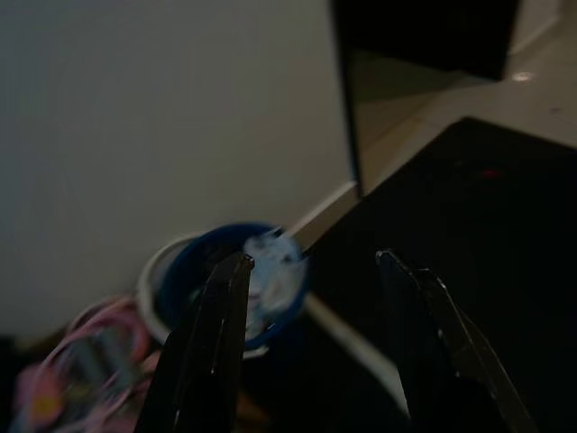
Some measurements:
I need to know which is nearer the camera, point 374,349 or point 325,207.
Point 374,349.

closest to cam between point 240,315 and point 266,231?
Point 240,315.

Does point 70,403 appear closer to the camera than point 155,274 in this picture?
Yes.

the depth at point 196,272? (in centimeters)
77.3 cm.

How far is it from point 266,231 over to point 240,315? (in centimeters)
71.2 cm.

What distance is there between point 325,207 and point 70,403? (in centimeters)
73.6 cm.

